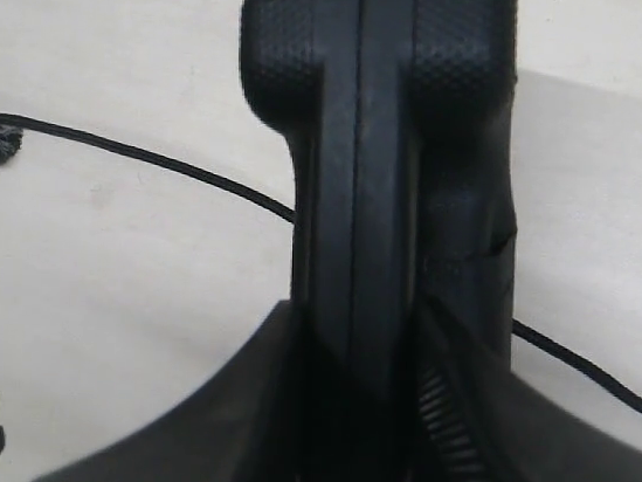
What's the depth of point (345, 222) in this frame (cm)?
10 centimetres from the camera.
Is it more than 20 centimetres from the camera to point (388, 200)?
no
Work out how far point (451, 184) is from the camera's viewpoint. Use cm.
Point (451, 184) sits about 13 centimetres away.
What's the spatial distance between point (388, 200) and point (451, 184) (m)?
Straight line: 0.03 metres.
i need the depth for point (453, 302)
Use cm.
Depth: 13 centimetres.
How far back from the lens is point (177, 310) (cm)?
Its depth is about 37 centimetres.
